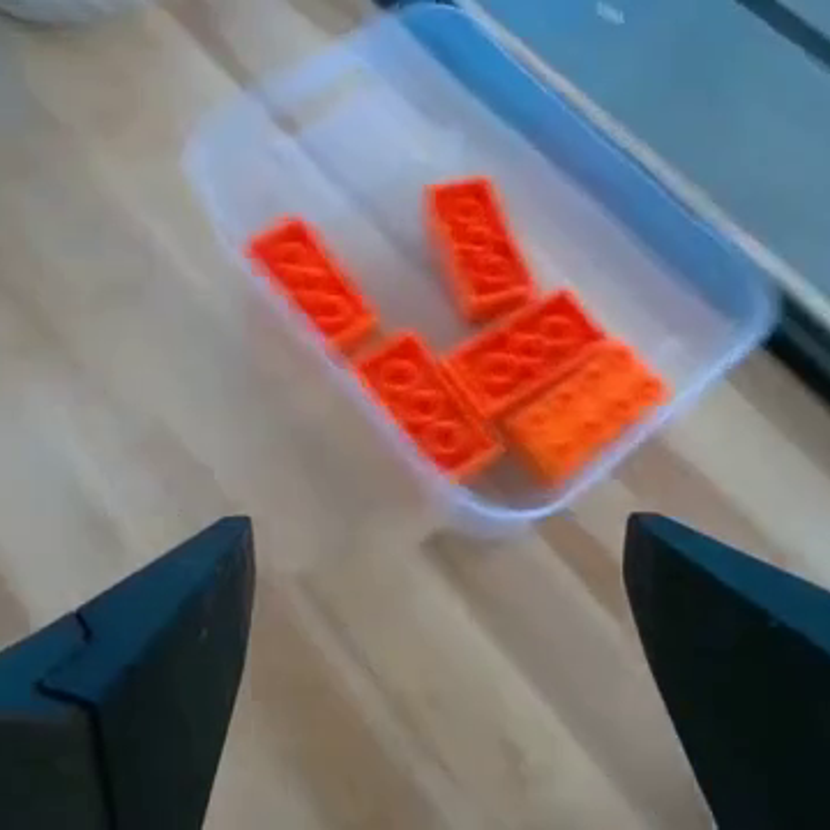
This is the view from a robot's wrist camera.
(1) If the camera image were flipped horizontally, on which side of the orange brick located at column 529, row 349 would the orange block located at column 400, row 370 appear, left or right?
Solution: Right.
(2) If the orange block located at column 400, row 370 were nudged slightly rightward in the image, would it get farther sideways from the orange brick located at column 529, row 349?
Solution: No.
